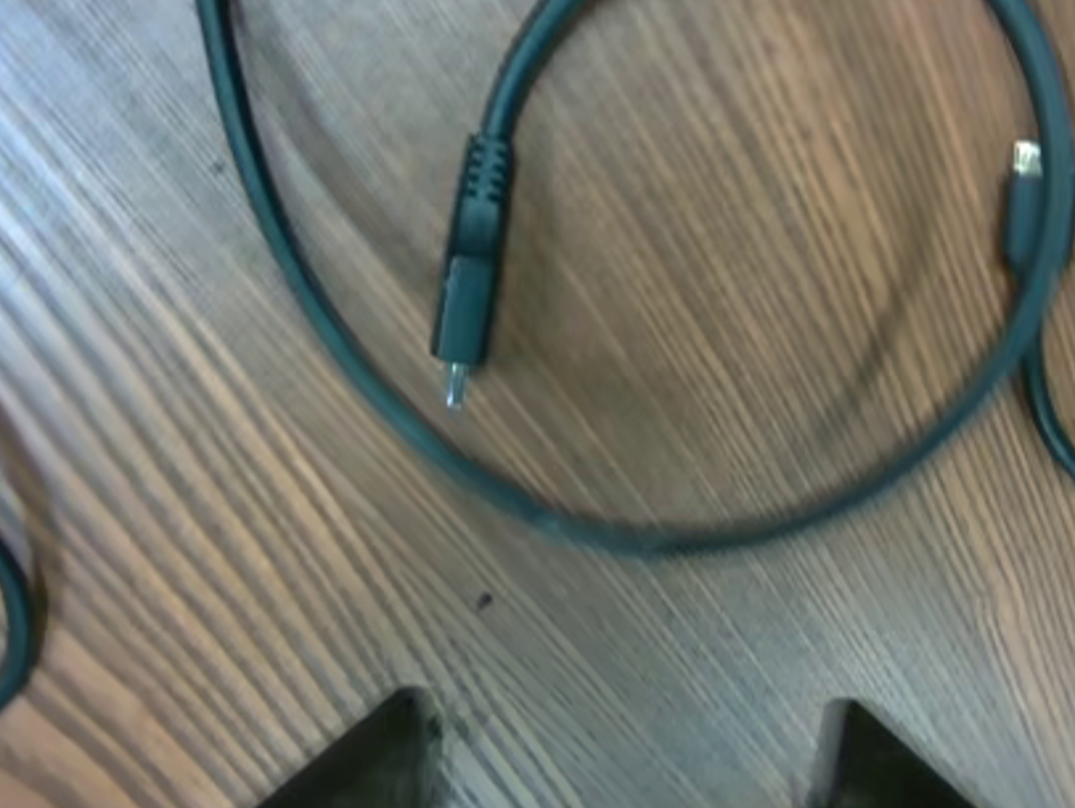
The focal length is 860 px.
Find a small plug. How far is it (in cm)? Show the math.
Pixel: (488, 168)
Endpoints: (451, 406), (492, 139)
Size in pixels = √((492 - 451)² + (406 - 139)²) = 270 px
Physical size ≈ 5.8 cm
Depth = focal length · physical size / size in pixels = 860 · 5.8 / 270 = 18.5 cm
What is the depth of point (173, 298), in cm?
17.4
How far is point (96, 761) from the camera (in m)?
0.21
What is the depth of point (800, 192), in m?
0.19
